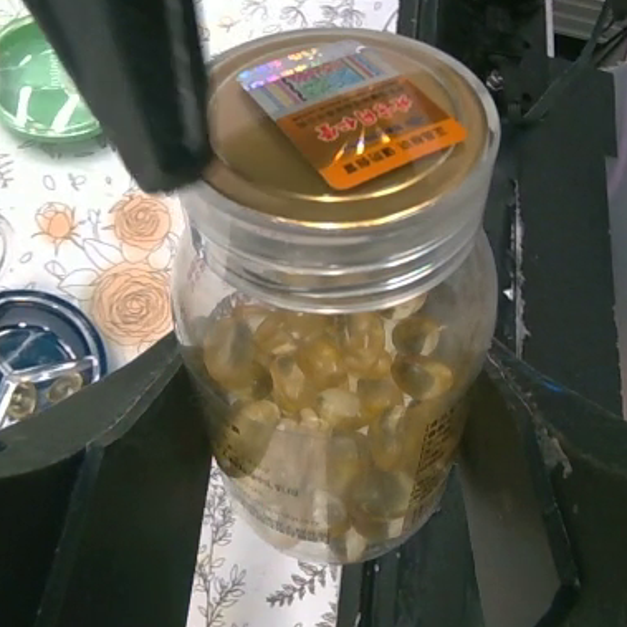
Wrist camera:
- Can I get the width of the bottle at (335, 272), in cm? Format: JSON
- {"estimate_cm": 4.7}
- What depth would a depth sensor at the camera report for the bottle at (335, 272), in cm? Format: JSON
- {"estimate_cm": 7.0}
